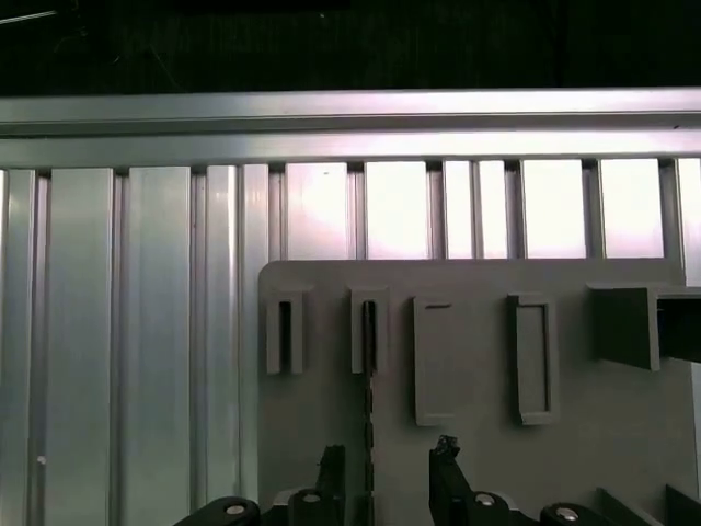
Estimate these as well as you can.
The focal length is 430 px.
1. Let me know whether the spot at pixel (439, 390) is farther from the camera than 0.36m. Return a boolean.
False
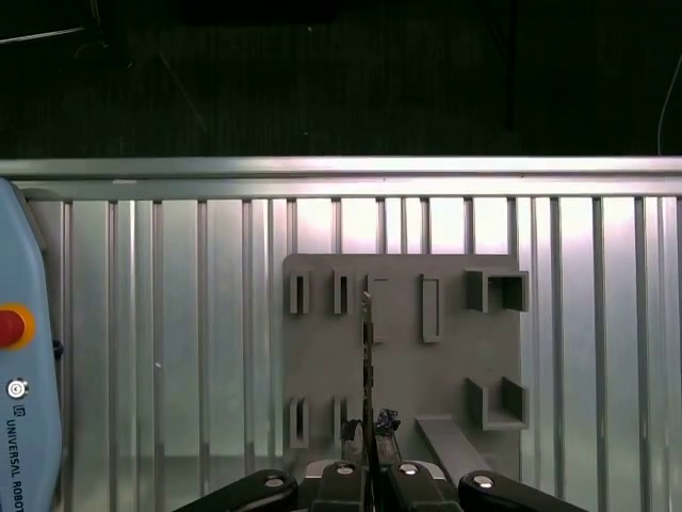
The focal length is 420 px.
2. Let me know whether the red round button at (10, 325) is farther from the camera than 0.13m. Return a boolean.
True
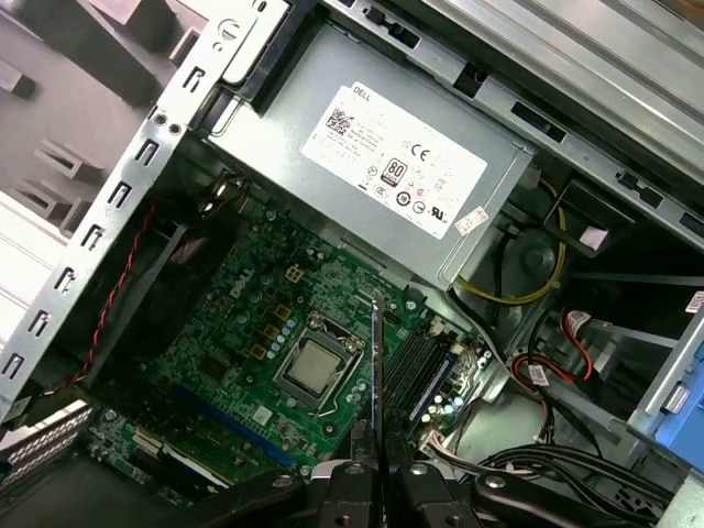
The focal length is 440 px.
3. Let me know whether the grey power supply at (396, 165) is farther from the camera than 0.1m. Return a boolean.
True
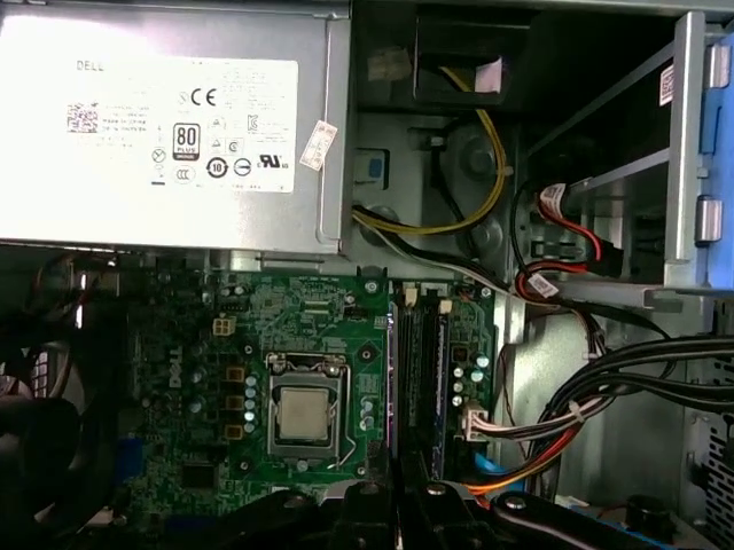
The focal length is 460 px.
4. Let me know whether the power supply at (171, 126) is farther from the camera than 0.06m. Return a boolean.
True
